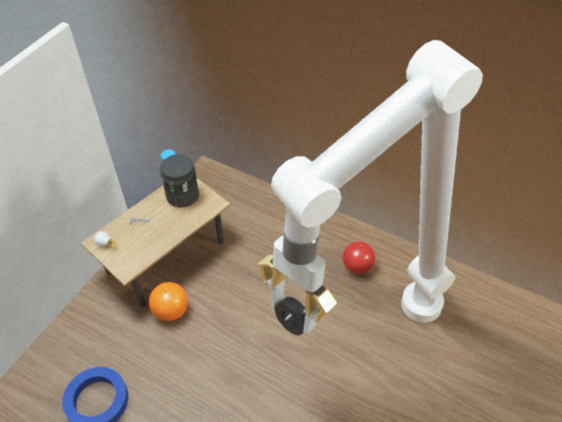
Work out how far the bulb @ (104, 239) is from pixel (507, 251).
1: 1.45 m 2: 6.64 m 3: 3.10 m
1
Can you tell how far the jar @ (179, 180) is from the camera?
1: 1.22 m 2: 3.38 m 3: 2.03 m
1
How much extra depth does pixel (40, 251) have over pixel (530, 384)?
1: 0.54 m 2: 0.14 m 3: 0.28 m 4: 1.07 m
1
So how far is the jar @ (179, 180) from pixel (530, 384)?
1: 0.77 m 2: 1.50 m
1
camera to the bulb @ (104, 239) distance pls
1: 2.25 m 2: 0.64 m 3: 1.20 m
3
How far from pixel (468, 154) is pixel (551, 241)?
1: 2.10 m 2: 0.47 m 3: 1.00 m
2
How far would I have to move to get from pixel (357, 254) to pixel (40, 251) in a straight line?
1: 0.59 m 2: 0.92 m
2
